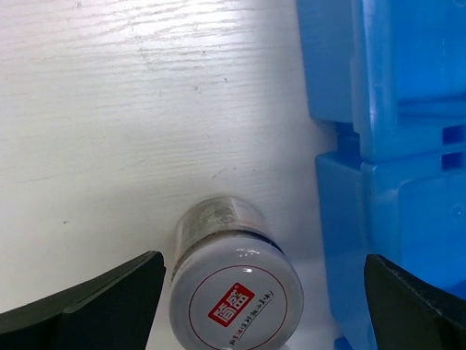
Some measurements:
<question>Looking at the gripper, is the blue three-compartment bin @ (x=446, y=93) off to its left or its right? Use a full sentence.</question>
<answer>In the photo, the blue three-compartment bin @ (x=446, y=93) is found to the right of the gripper.</answer>
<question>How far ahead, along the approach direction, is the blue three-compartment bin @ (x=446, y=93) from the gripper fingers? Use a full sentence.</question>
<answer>In the gripper's forward direction, the gap from the tips to the blue three-compartment bin @ (x=446, y=93) measures 0.147 meters.</answer>
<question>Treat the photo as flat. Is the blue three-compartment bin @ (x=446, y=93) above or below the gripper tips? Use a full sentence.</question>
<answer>In the photo, the blue three-compartment bin @ (x=446, y=93) is above the gripper tips.</answer>
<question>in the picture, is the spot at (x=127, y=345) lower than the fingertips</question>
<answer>Yes.</answer>
